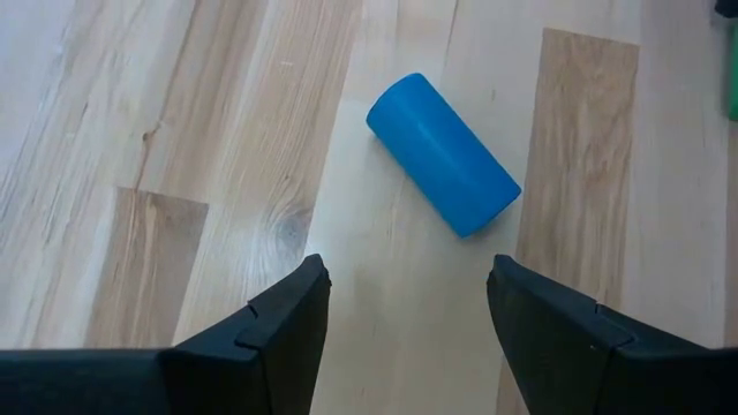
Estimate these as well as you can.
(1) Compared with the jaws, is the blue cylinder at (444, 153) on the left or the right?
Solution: right
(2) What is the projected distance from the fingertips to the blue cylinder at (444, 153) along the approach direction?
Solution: roughly 1.5 in
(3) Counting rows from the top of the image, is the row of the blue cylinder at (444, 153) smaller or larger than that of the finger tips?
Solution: smaller
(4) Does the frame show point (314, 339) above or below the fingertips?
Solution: below
